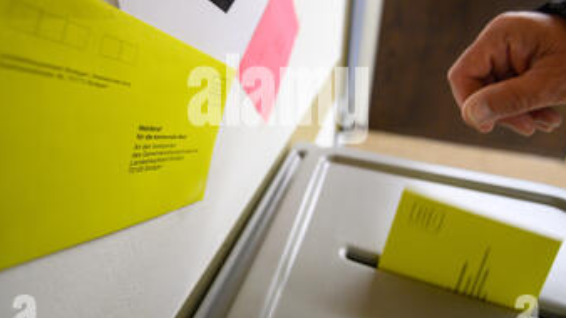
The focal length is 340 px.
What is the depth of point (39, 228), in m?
0.190
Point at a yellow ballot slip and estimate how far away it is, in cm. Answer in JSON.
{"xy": [466, 251], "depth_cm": 31.4}
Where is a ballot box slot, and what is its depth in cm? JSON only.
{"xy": [545, 307], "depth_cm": 32.4}
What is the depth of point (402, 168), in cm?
49.0
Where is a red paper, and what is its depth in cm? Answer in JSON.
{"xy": [270, 46], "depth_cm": 39.0}
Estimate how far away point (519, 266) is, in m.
0.303
